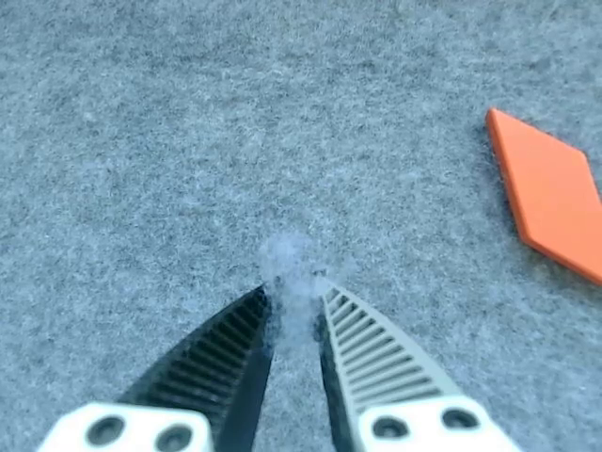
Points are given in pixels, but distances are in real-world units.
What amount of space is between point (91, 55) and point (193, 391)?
7.00 inches

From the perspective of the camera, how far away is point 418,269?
0.509 ft

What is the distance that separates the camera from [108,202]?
0.611ft

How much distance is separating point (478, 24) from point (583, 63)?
0.041 metres

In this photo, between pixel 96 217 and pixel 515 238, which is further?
pixel 96 217

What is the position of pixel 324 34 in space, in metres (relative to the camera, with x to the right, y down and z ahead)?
(0.010, -0.080, 0.179)

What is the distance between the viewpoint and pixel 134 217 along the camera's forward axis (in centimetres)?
18.2

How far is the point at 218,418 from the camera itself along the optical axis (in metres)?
0.080

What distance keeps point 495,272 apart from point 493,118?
5.4 centimetres

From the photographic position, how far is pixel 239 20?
18.7 centimetres

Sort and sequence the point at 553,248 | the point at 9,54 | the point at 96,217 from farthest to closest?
the point at 9,54 → the point at 96,217 → the point at 553,248

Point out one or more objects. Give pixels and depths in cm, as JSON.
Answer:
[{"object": "orange parallelogram", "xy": [550, 192], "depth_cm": 14.2}]

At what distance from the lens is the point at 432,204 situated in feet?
0.519

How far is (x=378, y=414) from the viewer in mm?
74

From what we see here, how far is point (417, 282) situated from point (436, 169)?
0.043 meters

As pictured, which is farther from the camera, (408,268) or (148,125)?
(148,125)

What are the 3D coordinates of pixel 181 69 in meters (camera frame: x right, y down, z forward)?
(-0.053, -0.070, 0.190)

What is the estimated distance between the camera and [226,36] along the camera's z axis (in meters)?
0.188
